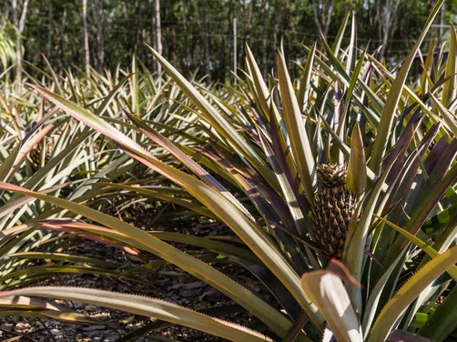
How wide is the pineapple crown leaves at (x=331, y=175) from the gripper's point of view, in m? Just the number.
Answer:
0.06
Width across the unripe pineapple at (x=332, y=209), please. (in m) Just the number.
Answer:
0.08
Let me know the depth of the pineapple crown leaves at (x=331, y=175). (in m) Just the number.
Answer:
1.32
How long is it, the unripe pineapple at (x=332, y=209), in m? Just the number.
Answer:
0.18
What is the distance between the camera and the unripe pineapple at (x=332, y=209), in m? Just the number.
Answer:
1.33
